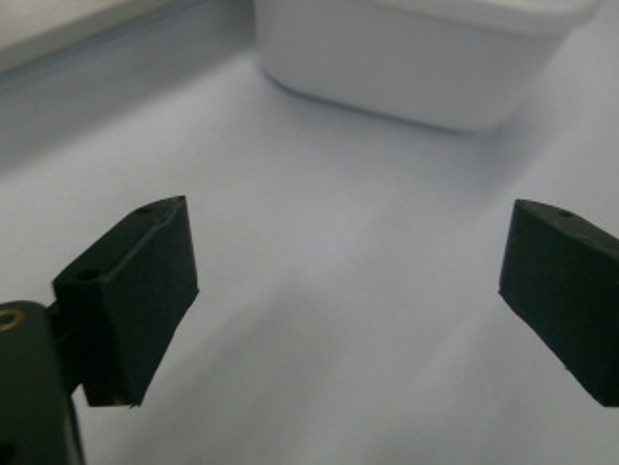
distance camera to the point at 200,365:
0.127 m
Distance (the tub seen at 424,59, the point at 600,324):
0.111 m
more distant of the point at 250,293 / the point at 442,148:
the point at 442,148
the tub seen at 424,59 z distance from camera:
0.151 m
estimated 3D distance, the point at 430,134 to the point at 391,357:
0.100 m
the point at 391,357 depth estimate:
0.133 m
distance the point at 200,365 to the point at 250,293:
0.027 m
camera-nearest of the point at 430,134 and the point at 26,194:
the point at 26,194
